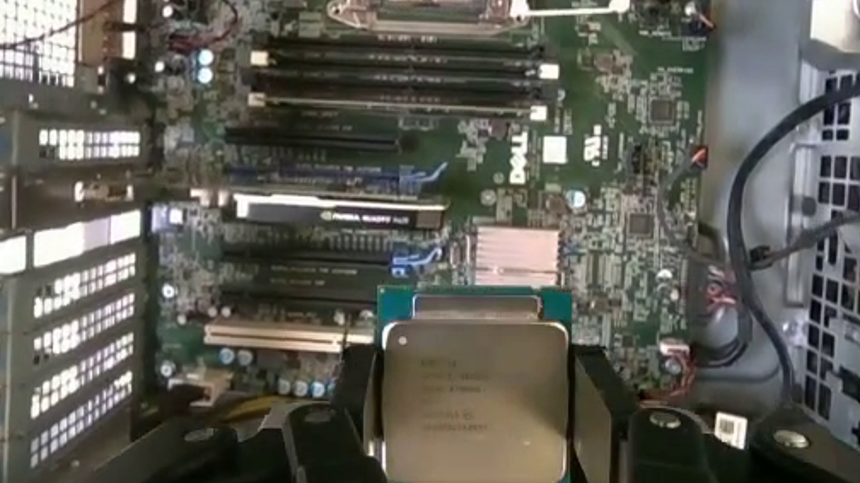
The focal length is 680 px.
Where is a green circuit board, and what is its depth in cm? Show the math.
Position in the image: (458, 53)
Opposite edges: (151, 86), (704, 90)
Apparent size = √((704 - 151)² + (90 - 86)²) = 553 px
Physical size ≈ 28.6 cm
Depth = focal length × physical size / apparent size = 680 × 28.6 / 553 = 35.2 cm
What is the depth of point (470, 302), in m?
0.16
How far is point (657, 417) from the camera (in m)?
0.11
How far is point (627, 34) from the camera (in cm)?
34.3
